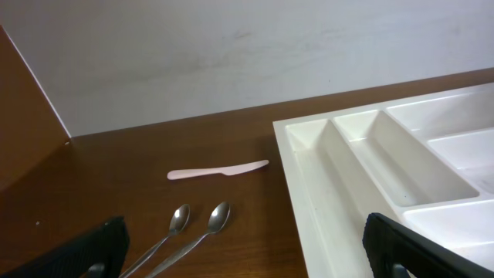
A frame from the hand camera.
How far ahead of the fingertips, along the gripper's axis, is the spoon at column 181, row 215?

Approx. 18.3cm.

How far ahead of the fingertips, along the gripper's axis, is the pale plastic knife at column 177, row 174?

Approx. 29.2cm.

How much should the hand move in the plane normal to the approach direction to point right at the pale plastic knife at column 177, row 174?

Go 12.1cm left and 17.2cm down.

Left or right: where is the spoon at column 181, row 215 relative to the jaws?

The spoon at column 181, row 215? left.

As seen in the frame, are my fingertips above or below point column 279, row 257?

The fingertips appear above point column 279, row 257 in the frame.

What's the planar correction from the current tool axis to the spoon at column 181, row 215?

Shift 8.9cm left and 16.5cm down.

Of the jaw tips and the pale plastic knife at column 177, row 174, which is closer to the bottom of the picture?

The jaw tips are nearer the bottom of the picture than the pale plastic knife at column 177, row 174.

